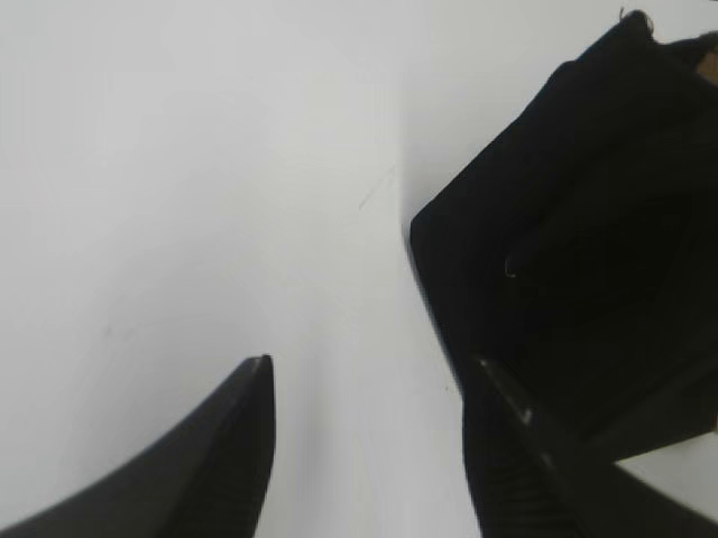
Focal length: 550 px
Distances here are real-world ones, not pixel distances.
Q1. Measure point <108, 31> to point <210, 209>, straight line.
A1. 12.8 cm.

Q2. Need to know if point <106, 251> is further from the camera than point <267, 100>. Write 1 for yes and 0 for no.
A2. 0

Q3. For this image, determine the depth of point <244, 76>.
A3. 32.2 cm.

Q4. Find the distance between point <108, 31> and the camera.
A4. 31.6 cm.

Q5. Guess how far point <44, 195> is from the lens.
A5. 26.5 cm.

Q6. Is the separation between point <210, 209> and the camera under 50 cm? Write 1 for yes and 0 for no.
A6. 1

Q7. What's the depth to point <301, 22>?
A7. 34.9 cm.

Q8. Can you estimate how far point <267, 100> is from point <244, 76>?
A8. 2.1 cm.

